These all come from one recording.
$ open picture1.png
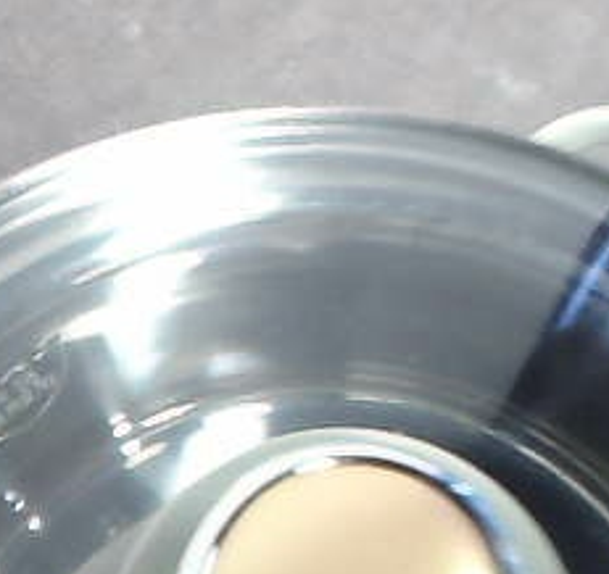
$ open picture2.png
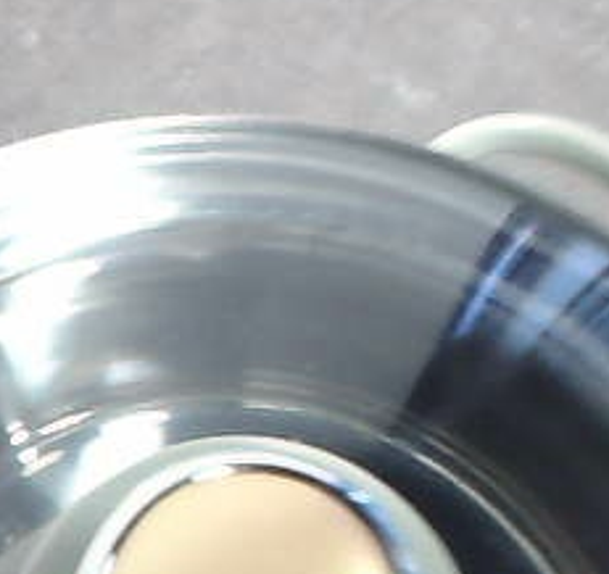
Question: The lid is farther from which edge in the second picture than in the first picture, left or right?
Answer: right

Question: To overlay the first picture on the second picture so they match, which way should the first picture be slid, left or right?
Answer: left

